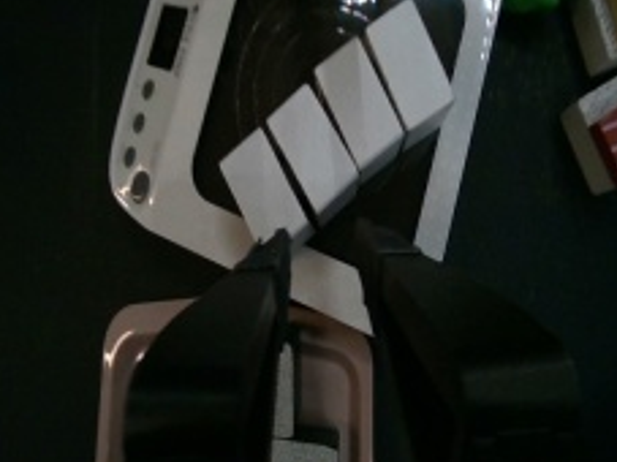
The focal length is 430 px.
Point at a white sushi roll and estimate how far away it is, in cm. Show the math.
Position in the image: (349, 120)
Edge pixels: (336, 120), (387, 95)
Size in the image = sqrt((387 - 336)^2 + (120 - 95)^2) = 57 px
Real size ≈ 2.2 cm
Distance = focal length * real size / size in the image = 430 * 2.2 / 57 = 16.6 cm
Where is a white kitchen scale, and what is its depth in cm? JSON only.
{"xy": [199, 12], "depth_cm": 21.9}
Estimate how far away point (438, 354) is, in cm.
8.0
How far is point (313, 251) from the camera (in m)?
0.200
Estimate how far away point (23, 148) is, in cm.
25.7
